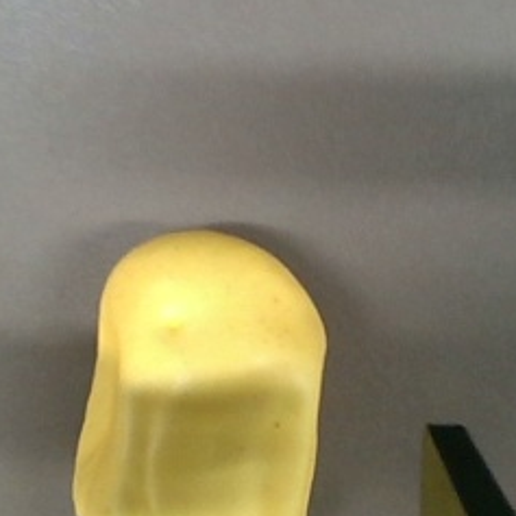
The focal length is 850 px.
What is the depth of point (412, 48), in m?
0.210
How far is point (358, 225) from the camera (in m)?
0.215
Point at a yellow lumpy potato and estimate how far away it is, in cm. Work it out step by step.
Location: (201, 434)
Edge pixels: (85, 414), (315, 447)
Size in pixels = √((315 - 85)² + (447 - 414)²) = 232 px
Real size ≈ 4.9 cm
Distance = focal length × real size / size in pixels = 850 × 4.9 / 232 = 18.0 cm
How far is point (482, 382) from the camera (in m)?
0.219
